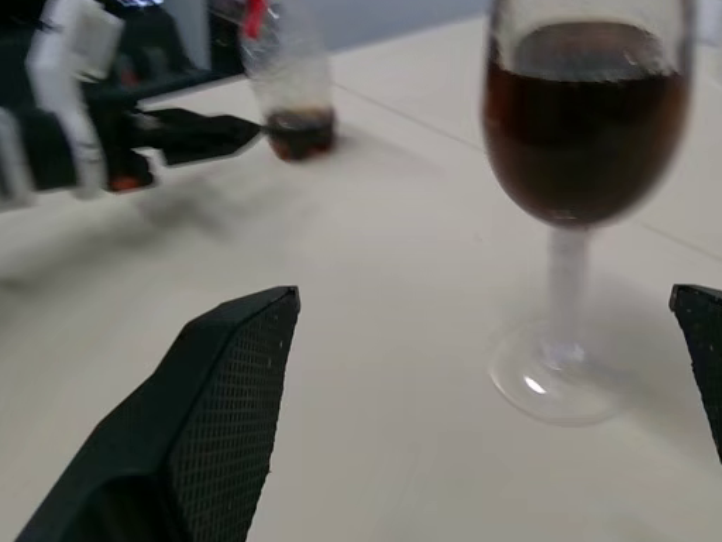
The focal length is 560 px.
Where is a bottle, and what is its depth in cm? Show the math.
Location: (285, 55)
Opposite edges: (245, 70), (321, 45)
Apparent size = √((321 - 245)² + (70 - 45)²) = 80 px
True size ≈ 6.3 cm
Distance = focal length × true size / apparent size = 560 × 6.3 / 80 = 44.1 cm
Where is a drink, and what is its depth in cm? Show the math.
Location: (585, 115)
Opposite edges: (485, 124), (681, 124)
Apparent size = 681 - 485 = 196 px
True size ≈ 6.0 cm
Distance = focal length × true size / apparent size = 560 × 6.0 / 196 = 17.1 cm
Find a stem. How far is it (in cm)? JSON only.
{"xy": [564, 352], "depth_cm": 26.2}
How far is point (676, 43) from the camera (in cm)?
15.7
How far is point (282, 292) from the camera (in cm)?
9.6
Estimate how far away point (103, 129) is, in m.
0.337
